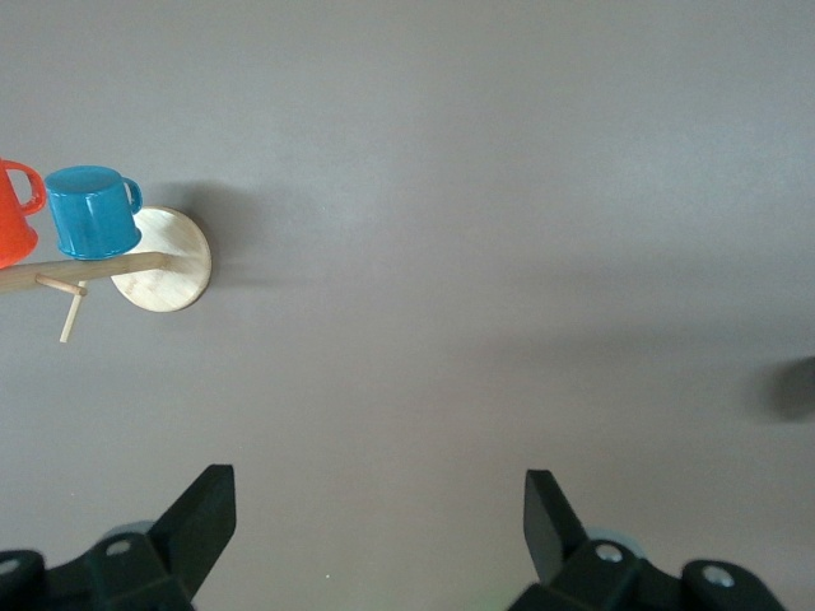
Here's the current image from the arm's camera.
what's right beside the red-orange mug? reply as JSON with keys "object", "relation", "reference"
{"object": "blue mug", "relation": "next to", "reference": "red-orange mug"}

how far ahead along the gripper direction is the teal mug @ column 96, row 211
(Unit: mm) Say it as you would aloud.
Three hundred six millimetres.

How far do I shift left or right to line up with the orange mug @ column 14, row 209 (mm)? Say it as you would aloud.
Left two hundred eighty millimetres.

Would the gripper still be short of the orange mug @ column 14, row 209 after advancing 140 millimetres in the direction it points? (Y/N)
Y.

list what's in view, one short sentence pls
A blue mug, part of a red-orange mug, a wooden stand with pegs and a round base, and two black gripper fingers on a plain grey surface with some shadows.

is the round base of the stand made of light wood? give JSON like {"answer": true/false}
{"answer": true}

Q: in the gripper's own frame, how should the end effector translate to align with the teal mug @ column 96, row 211 (mm)? Say it as you would aloud.
Left two hundred eighty-five millimetres; up one hundred twenty-nine millimetres.

